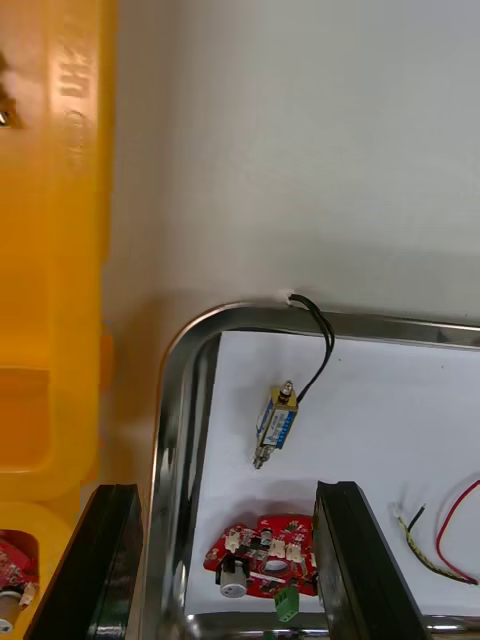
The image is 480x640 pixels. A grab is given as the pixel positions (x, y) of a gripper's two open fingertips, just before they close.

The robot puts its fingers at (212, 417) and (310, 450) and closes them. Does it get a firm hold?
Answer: Yes

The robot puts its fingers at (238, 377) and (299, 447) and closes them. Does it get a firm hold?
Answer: Yes

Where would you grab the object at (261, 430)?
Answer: [[236, 420], [296, 432]]

